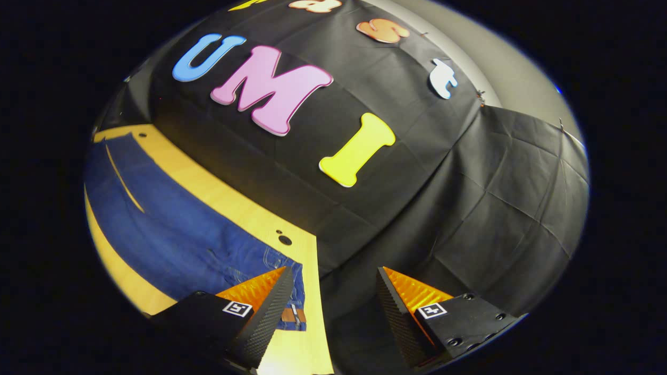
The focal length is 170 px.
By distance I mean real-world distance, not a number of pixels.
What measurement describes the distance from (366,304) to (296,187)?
71.4cm

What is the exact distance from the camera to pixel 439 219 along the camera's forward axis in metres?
0.636

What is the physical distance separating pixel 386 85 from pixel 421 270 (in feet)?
2.826

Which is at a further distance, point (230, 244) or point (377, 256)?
point (377, 256)

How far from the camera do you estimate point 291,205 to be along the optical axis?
25.90 inches

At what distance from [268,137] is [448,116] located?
2.478 feet

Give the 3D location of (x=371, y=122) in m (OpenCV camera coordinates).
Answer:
(0.130, -0.257, 0.541)

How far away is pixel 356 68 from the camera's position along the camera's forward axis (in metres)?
0.446

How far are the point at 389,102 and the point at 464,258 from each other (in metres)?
0.771

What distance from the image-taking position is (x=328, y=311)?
2.363 feet

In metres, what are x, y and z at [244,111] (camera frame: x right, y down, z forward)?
(-0.297, -0.293, 0.462)

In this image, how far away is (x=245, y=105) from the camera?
45.3cm

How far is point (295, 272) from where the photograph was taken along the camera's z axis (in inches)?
17.49

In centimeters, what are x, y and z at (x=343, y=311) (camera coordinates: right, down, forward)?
(5.0, 74.7, 67.6)

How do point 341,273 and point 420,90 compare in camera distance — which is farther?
point 341,273

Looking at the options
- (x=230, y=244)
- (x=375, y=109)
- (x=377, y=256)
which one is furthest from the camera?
(x=377, y=256)

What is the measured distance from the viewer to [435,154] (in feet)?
2.119

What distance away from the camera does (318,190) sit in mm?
640

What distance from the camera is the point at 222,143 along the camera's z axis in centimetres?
50.2

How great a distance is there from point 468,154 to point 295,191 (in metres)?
0.801

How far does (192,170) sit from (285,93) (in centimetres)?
48.5

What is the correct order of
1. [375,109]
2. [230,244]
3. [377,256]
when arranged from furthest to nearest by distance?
[377,256] > [375,109] > [230,244]

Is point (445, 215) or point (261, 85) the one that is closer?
point (261, 85)
